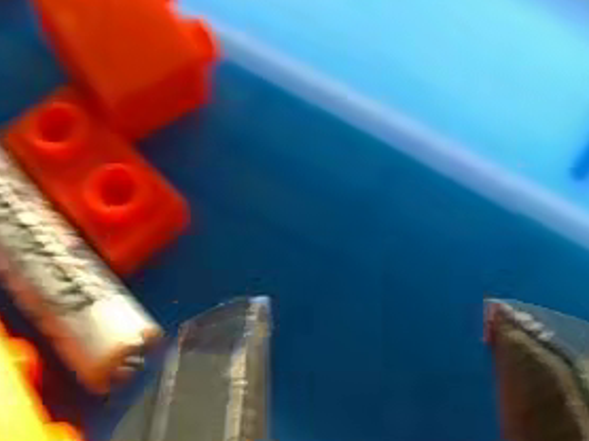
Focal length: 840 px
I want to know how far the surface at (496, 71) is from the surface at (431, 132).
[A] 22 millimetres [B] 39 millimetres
A
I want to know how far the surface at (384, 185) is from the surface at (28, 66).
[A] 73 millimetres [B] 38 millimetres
A
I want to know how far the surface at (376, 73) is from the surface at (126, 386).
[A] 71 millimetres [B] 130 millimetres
A
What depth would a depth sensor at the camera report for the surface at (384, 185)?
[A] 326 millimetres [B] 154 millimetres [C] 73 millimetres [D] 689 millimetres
B
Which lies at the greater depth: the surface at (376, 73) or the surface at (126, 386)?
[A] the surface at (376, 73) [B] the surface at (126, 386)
A
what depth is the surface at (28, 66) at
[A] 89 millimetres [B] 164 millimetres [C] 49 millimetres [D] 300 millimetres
B
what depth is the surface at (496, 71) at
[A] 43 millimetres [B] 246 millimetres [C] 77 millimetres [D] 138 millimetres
D
